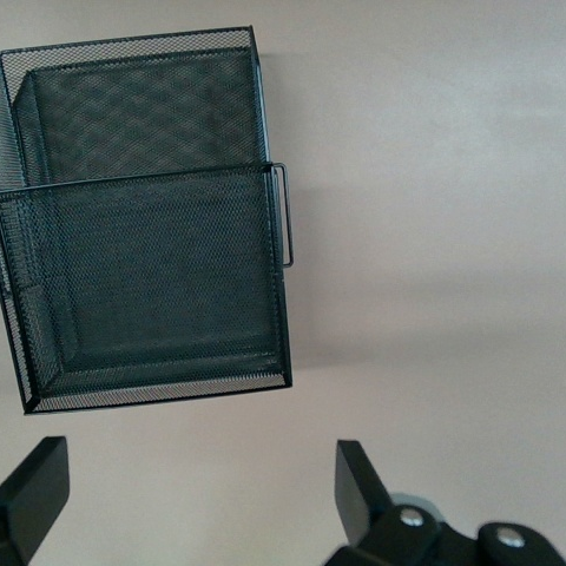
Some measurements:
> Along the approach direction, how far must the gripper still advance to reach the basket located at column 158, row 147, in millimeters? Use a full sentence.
Along where the gripper points, the separation between its tips and the basket located at column 158, row 147 is 373 millimeters.
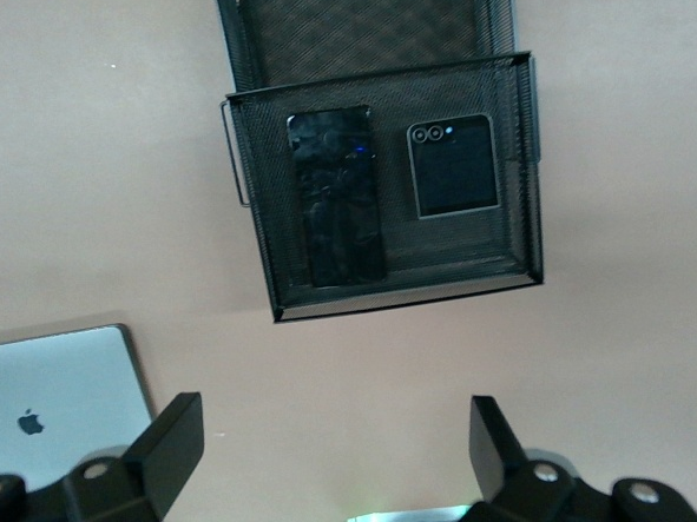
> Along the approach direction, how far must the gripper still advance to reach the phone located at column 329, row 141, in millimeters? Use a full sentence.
Along where the gripper points, the separation between its tips and the phone located at column 329, row 141 is 237 millimeters.
